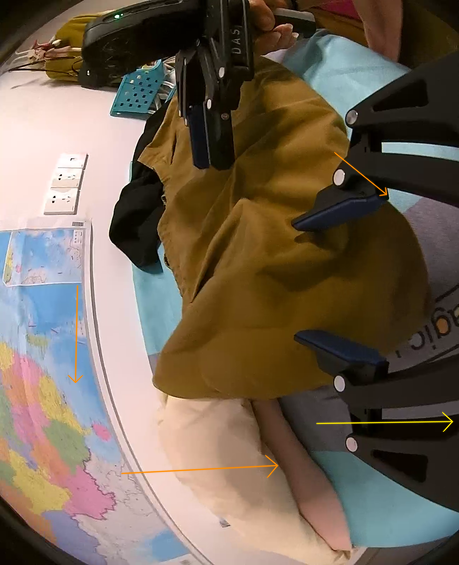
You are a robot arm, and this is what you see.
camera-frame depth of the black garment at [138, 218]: Approximately 39.1 centimetres.
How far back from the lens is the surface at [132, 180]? That's 41.2 centimetres.
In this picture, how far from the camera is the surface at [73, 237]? Close to 37.1 centimetres.
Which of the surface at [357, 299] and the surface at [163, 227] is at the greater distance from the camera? The surface at [163, 227] is the farther one.
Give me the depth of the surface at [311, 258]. The surface at [311, 258] sits about 11.7 centimetres away.
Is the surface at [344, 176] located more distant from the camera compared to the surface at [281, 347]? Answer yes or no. no
